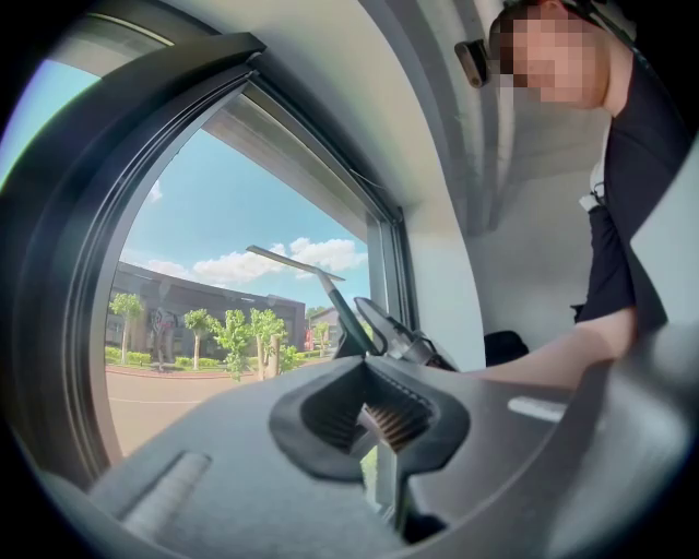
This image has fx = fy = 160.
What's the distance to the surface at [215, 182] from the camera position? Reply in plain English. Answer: The surface at [215, 182] lies at roughly 10.9 in from the camera.
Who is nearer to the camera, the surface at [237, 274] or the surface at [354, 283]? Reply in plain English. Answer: Between the surface at [237, 274] and the surface at [354, 283], the one closer to the camera is the surface at [237, 274].
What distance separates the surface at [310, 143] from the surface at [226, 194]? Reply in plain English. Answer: Going straight from the surface at [310, 143] to the surface at [226, 194] covers 10.1 in.
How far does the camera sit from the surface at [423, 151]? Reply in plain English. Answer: The z-distance from the camera to the surface at [423, 151] is 19.0 in.
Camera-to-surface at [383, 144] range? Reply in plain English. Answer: By my estimate, the surface at [383, 144] is 18.5 in from the camera.
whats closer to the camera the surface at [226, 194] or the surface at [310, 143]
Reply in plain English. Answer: In this photo, of the surface at [226, 194] and the surface at [310, 143], the one closer to the camera is the surface at [226, 194].
